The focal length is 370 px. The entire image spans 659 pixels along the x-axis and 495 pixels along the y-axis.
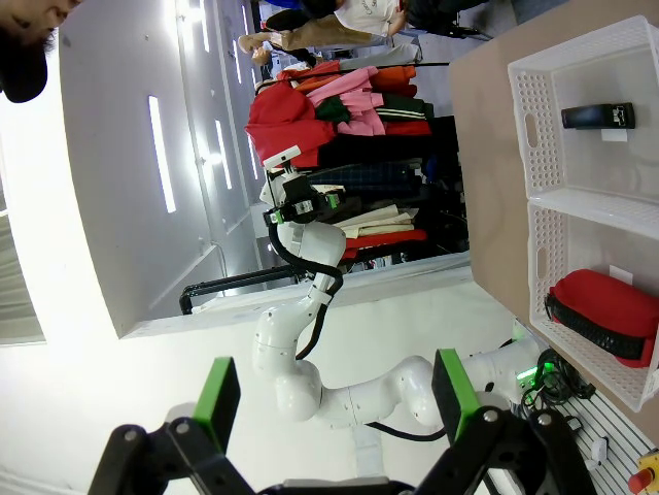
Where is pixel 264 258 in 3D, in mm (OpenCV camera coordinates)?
(-861, 54, 4804)

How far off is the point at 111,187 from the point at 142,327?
92.4 centimetres

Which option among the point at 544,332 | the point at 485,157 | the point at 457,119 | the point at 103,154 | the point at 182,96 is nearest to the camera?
the point at 544,332

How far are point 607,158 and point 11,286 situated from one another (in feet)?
11.19

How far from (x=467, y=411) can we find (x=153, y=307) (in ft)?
8.84

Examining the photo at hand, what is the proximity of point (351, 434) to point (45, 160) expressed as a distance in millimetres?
2410

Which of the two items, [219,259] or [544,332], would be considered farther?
[219,259]

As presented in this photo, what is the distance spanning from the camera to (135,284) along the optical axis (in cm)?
224.7

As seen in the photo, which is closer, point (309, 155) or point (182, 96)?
point (309, 155)

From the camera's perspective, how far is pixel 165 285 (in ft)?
8.75

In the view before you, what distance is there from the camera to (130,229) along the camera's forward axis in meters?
2.29

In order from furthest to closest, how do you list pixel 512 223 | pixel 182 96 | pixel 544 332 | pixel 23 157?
1. pixel 182 96
2. pixel 23 157
3. pixel 512 223
4. pixel 544 332

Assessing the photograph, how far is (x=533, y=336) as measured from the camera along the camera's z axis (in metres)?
0.92

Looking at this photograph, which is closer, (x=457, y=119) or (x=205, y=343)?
(x=457, y=119)

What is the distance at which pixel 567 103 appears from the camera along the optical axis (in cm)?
44.7

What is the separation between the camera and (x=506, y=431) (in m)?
0.09

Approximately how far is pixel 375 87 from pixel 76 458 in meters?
3.35

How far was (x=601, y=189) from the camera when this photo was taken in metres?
0.42

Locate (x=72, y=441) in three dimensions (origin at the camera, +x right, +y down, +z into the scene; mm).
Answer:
(-1977, 1438, 2110)

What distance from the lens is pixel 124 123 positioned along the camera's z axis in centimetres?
230.8

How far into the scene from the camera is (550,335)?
511mm

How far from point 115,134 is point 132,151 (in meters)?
0.24

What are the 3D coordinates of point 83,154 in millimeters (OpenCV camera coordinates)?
(-1453, -589, 1811)
